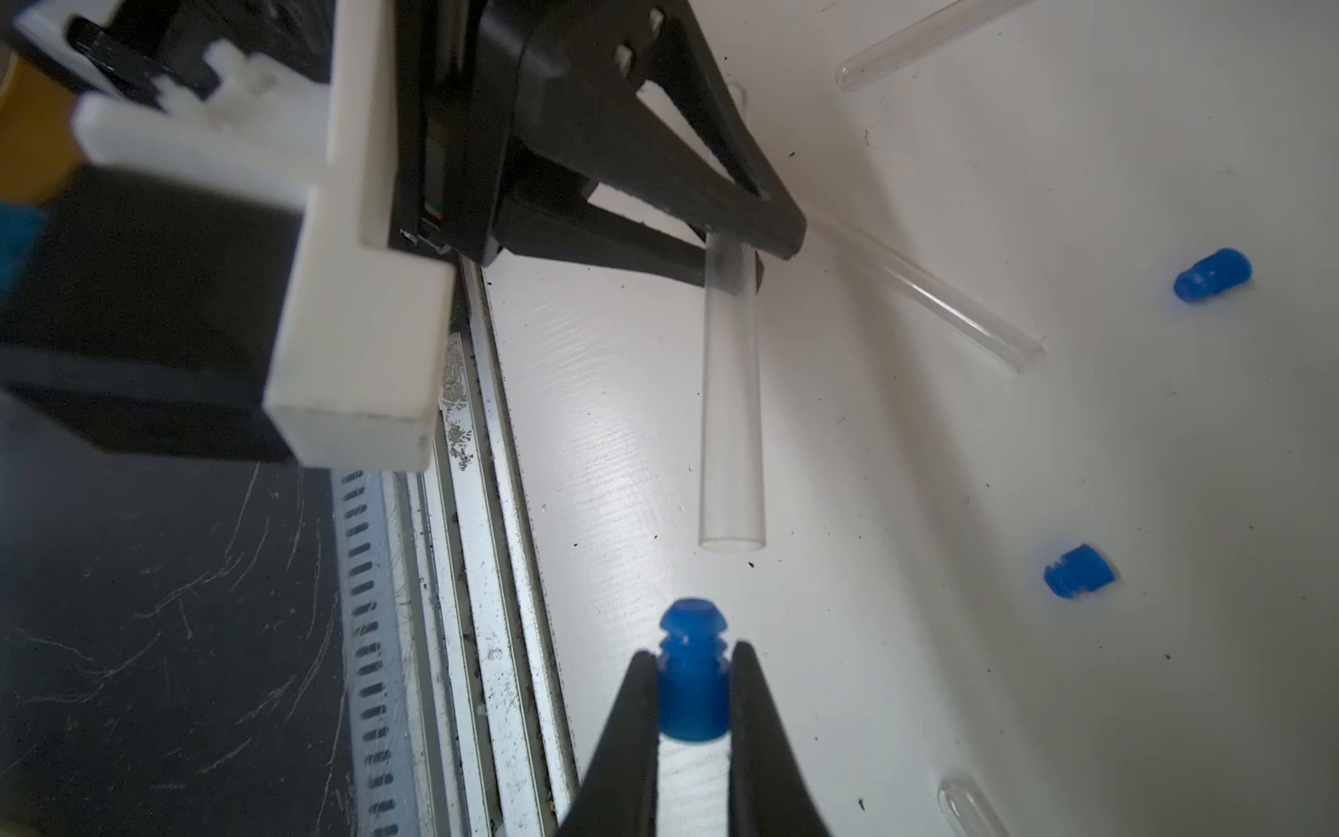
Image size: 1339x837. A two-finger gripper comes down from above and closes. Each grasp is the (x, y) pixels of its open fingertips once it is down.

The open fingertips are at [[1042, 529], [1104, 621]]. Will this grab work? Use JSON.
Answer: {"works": true}

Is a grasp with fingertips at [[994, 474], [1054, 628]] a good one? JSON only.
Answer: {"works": false, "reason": "slips"}

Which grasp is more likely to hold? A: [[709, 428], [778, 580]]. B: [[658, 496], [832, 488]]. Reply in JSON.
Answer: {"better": "B", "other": "finger_hits_object"}

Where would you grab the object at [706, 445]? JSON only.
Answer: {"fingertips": [[681, 427], [803, 420]]}

